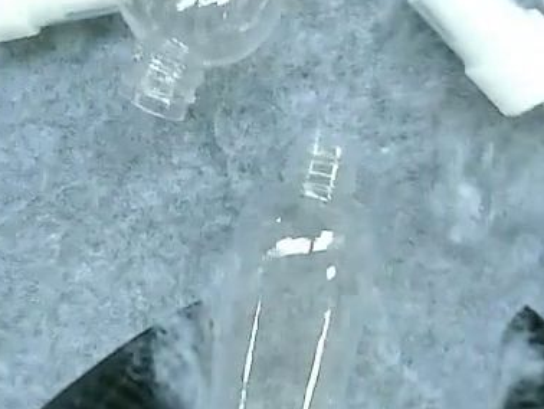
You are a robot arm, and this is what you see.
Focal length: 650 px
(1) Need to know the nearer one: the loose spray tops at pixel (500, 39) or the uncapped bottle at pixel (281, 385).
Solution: the loose spray tops
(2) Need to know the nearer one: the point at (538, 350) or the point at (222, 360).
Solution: the point at (538, 350)
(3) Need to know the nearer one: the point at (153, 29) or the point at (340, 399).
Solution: the point at (153, 29)
